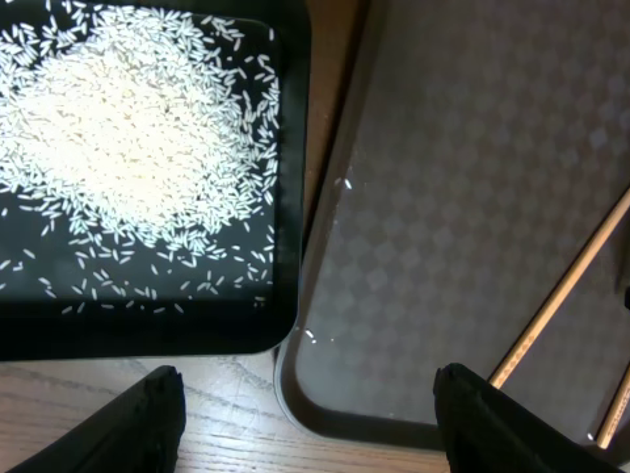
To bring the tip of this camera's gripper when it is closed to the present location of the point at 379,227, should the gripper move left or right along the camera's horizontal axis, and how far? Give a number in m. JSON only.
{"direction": "right", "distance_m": 0.043}

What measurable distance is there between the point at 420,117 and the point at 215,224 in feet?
0.450

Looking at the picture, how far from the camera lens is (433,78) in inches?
10.04

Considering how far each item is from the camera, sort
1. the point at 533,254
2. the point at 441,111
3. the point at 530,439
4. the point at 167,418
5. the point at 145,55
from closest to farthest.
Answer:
the point at 530,439, the point at 167,418, the point at 145,55, the point at 441,111, the point at 533,254

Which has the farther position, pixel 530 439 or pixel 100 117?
pixel 100 117

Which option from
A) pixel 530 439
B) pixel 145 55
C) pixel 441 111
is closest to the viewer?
pixel 530 439

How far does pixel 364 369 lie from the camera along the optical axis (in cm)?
27.9

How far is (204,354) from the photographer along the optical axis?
21.4 cm

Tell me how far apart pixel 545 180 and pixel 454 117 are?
7.7cm

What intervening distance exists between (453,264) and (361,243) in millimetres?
65

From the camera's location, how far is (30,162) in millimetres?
219

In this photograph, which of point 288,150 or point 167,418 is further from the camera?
point 288,150

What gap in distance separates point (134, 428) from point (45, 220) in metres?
0.198

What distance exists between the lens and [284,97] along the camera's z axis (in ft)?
0.781

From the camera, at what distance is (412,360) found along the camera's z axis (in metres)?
0.285

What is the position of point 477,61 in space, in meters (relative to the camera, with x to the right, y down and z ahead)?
(0.098, -0.106, 0.258)

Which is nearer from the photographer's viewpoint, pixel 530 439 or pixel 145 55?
pixel 530 439

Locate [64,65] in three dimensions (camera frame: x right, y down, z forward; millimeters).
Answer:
(-128, -88, 214)

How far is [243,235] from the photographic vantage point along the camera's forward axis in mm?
248

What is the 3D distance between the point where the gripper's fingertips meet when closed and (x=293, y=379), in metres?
0.184

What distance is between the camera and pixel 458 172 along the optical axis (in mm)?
268

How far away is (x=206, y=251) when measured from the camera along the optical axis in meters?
0.245

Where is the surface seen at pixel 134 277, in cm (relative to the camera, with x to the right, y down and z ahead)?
(-10.3, 2.4, 24.0)

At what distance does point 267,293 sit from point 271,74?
0.126 m

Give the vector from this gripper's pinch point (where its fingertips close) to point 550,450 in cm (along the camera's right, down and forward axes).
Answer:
(3.5, -0.4, -3.6)

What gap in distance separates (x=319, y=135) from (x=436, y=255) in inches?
4.19

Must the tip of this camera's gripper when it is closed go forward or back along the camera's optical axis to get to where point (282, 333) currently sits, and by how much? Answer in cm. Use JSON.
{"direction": "forward", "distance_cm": 13.5}
